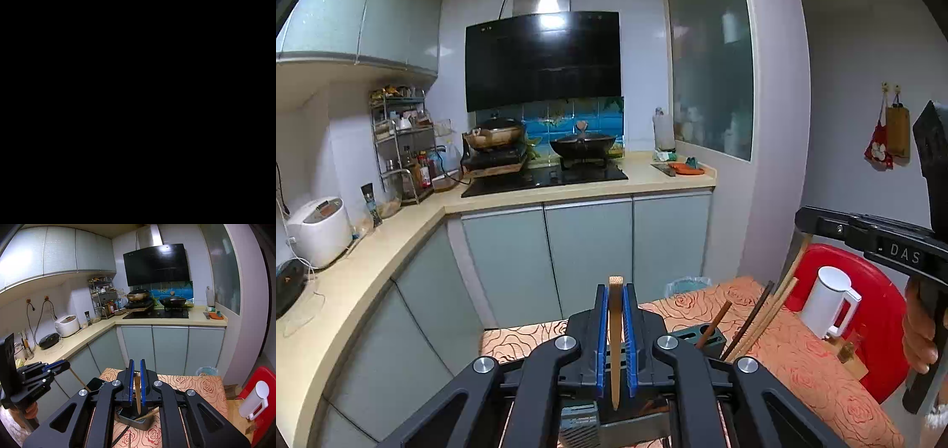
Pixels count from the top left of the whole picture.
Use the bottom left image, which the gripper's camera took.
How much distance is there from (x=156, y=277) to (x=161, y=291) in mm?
230

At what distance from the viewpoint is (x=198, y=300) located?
3.962 feet

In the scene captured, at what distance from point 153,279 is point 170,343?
83.8 centimetres

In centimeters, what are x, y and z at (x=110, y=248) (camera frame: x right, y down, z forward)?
(-42.9, -143.4, 123.6)

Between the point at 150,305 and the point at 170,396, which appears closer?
the point at 170,396

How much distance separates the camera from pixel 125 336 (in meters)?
1.25

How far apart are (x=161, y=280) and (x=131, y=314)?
0.60m

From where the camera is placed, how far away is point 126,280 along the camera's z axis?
1489 mm

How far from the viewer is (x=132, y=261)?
1.19 metres

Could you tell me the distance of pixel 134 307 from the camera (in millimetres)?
1206

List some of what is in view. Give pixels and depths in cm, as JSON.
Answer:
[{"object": "small bin", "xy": [207, 371], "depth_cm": 93.4}, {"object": "holder", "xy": [138, 422], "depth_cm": 21.6}]

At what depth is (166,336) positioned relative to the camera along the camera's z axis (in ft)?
3.42

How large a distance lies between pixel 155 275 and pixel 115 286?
717 mm

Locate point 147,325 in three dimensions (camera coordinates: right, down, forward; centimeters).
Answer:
(9.9, -11.1, 107.8)

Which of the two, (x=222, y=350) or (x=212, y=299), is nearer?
(x=222, y=350)

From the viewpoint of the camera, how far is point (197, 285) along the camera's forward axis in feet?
3.68

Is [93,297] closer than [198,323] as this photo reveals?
No

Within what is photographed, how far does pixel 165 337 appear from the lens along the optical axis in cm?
104.5
